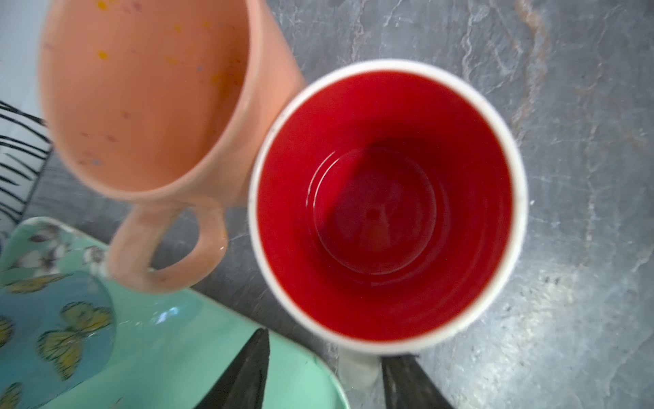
What's the camera's distance to the desk at 583,177 in cm? Roughly is fine.
~13 cm.
What's the camera's distance to the green tray at 212,353 in cm? Roughly is fine.
~17 cm.
What's the camera's distance to the white mug at 386,209 in cm? Roughly is fine.
~14 cm.
What's the camera's distance to the peach mug at 141,99 in cm? Roughly is fine.
~11 cm.
What's the camera's distance to the spot at 130,38 in cm? Roughly is fine.
~10 cm.
What's the camera's distance to the spot at 470,379 in cm? Roughly is fine.
~14 cm.
depth of the spot at 511,287 relative to the spot at 411,333, how much more
Report lengths in cm. Roughly is fine.
~6 cm.
